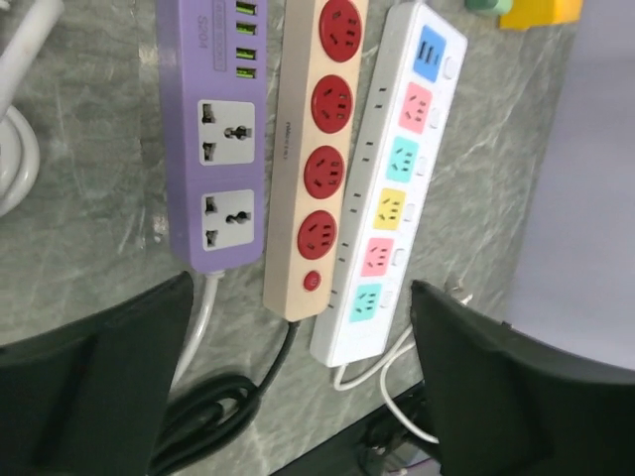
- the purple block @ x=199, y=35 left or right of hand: left
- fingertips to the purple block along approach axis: 11.4 cm
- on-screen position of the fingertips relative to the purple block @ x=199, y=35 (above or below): below
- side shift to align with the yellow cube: 21.2 cm right
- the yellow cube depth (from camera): 38.1 cm
